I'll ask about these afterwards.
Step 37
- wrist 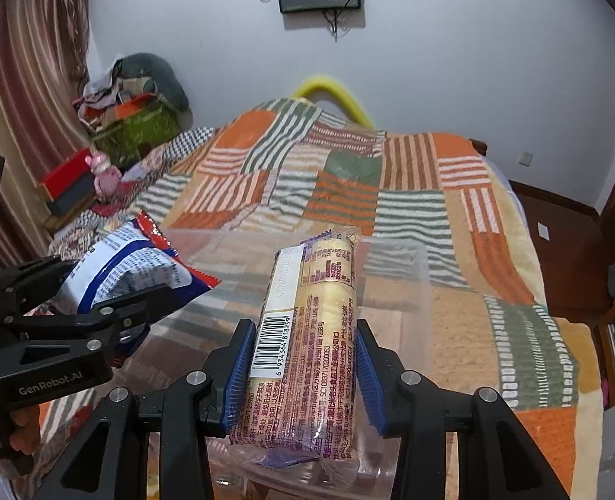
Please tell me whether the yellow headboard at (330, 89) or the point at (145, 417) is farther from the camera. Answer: The yellow headboard at (330, 89).
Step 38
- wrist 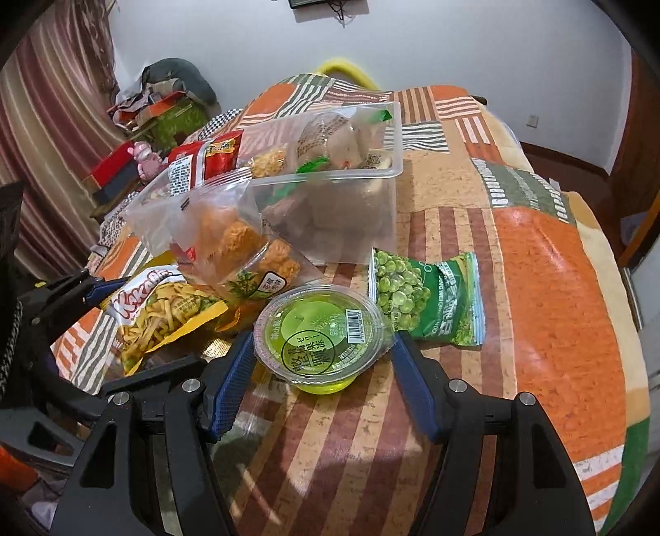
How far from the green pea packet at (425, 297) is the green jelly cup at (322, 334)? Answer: 5.8 centimetres.
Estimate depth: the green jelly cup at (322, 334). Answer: 10.7 centimetres.
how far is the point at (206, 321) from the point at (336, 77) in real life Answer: 159.6 centimetres.
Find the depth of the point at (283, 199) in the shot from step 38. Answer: 13.8 centimetres.
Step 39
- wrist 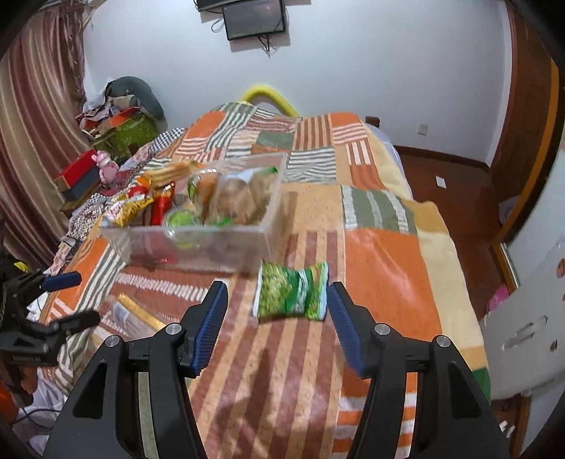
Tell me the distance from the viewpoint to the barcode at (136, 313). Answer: 18.0 centimetres.
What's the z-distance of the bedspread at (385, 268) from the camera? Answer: 20.9 centimetres.
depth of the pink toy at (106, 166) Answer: 87.5 centimetres.
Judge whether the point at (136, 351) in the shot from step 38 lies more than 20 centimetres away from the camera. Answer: No.
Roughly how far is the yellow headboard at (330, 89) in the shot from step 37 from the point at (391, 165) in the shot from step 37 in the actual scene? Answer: 100.0 centimetres.
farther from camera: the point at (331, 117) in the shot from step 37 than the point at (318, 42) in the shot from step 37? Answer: No.
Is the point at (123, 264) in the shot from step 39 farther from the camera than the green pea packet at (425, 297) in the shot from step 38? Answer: Yes.
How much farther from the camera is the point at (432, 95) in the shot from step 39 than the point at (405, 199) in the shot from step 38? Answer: 85.5 centimetres.
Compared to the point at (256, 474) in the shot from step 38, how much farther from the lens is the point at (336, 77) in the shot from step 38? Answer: 108.6 centimetres.
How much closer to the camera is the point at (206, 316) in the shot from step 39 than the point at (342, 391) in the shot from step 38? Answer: 3.6 centimetres.
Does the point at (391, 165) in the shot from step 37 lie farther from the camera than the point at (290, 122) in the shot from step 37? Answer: No.
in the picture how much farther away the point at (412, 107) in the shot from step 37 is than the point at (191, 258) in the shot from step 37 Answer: 90.4 centimetres.
